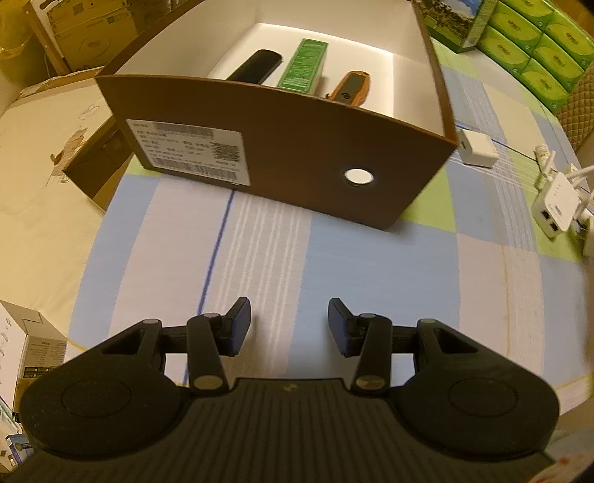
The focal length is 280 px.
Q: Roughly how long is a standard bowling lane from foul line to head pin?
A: about 18 m (60 ft)
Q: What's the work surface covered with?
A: It's covered with a pastel checked cloth in blue, green and pale pink.
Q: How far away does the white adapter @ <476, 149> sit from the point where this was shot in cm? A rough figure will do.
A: Around 27 cm.
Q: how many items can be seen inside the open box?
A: three items
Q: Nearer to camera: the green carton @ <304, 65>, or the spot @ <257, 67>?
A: The green carton.
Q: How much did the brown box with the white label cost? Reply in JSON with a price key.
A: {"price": null, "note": "can't tell from the photo"}
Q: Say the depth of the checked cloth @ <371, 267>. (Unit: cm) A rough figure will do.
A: Around 22 cm.
